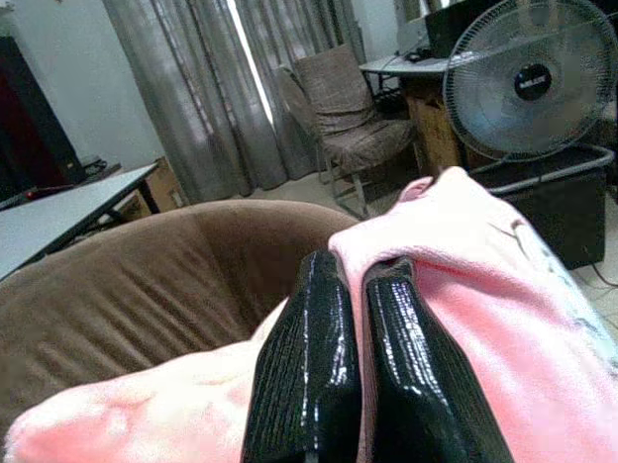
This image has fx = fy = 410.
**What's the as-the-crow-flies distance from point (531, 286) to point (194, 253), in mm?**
678

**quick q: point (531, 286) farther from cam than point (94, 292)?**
no

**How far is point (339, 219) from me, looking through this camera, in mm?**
744

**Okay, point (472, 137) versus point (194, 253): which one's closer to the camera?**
point (194, 253)

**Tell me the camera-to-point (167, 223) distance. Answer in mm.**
733

